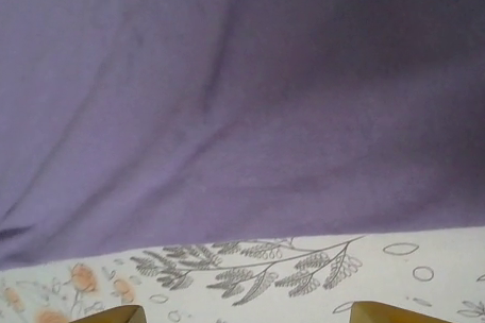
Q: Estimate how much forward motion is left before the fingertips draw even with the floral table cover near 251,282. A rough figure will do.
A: Something like 7 centimeters.
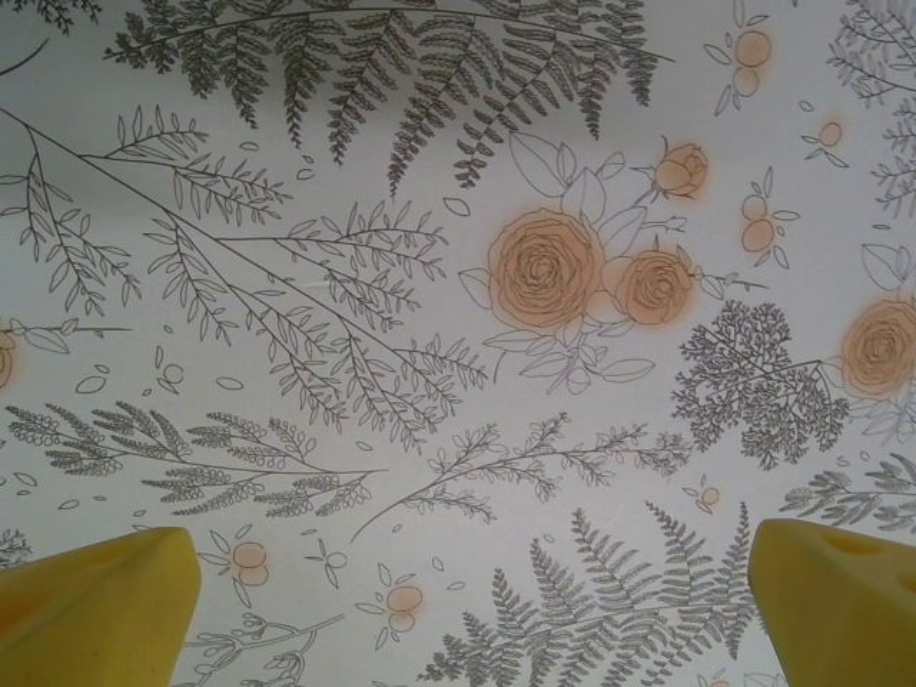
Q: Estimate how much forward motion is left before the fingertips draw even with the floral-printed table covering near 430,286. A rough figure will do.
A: Something like 10 centimeters.
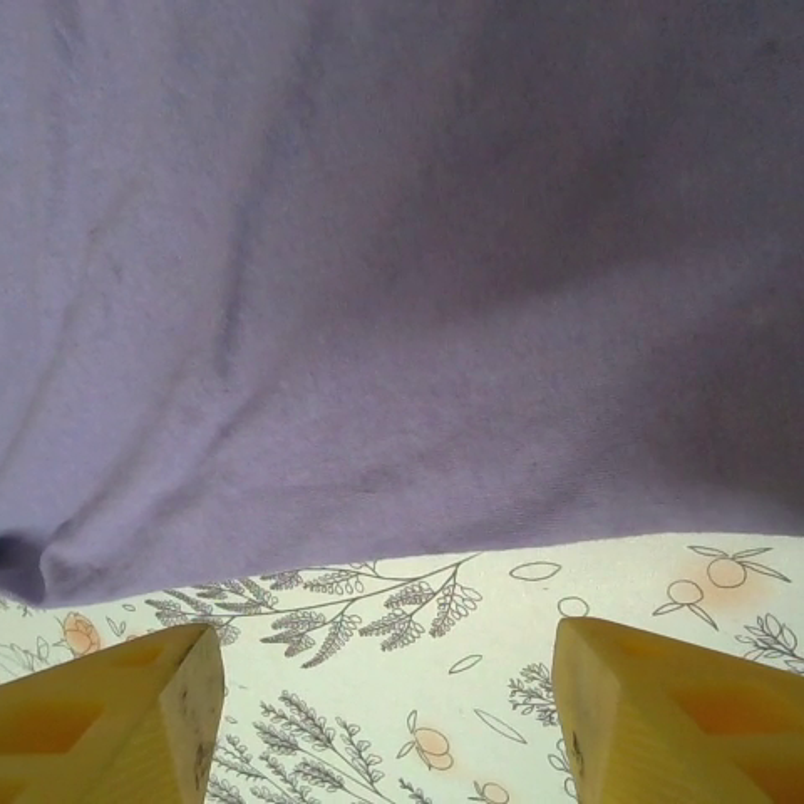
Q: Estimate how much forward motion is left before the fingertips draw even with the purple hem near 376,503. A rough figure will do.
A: Something like 6 centimeters.
